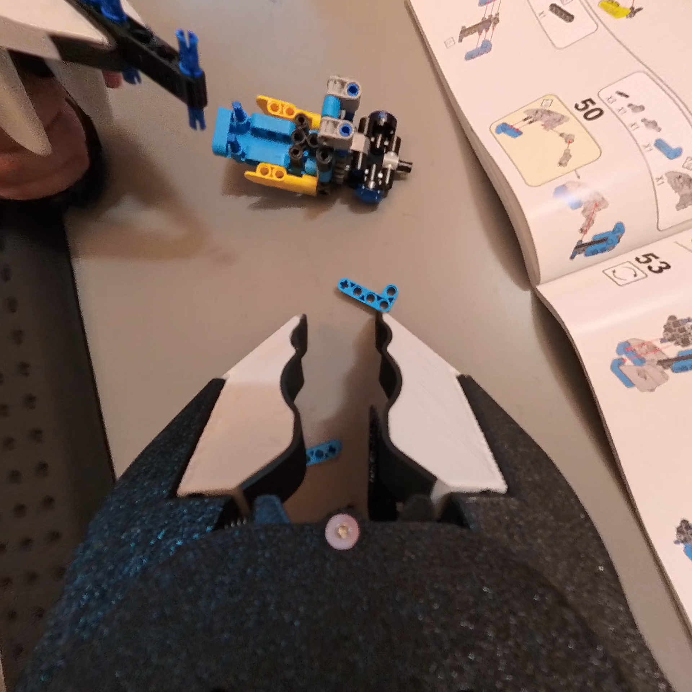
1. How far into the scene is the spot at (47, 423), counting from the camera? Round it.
18cm
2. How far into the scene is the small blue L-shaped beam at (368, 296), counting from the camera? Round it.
16cm
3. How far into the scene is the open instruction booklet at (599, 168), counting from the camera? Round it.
12cm
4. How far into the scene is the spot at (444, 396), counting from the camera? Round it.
9cm
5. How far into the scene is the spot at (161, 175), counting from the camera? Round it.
19cm
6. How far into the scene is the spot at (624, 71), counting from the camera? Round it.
13cm
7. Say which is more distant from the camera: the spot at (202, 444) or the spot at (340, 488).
The spot at (340, 488)
